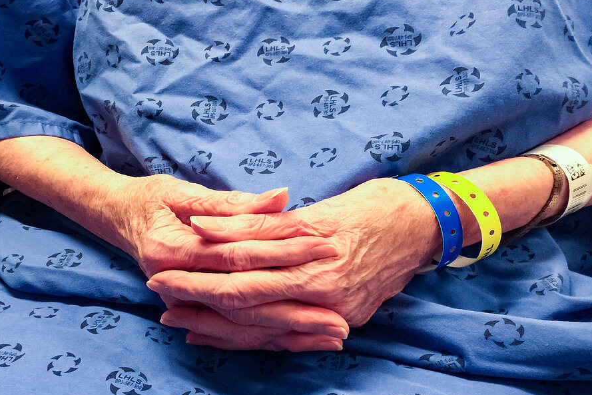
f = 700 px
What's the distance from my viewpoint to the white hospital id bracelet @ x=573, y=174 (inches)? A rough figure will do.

19 in

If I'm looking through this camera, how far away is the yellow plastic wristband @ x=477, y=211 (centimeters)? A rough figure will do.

44 cm

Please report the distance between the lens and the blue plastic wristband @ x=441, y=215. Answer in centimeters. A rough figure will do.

44 cm

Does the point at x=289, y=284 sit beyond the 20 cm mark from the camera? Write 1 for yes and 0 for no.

1

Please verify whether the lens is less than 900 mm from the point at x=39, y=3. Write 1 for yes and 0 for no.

1

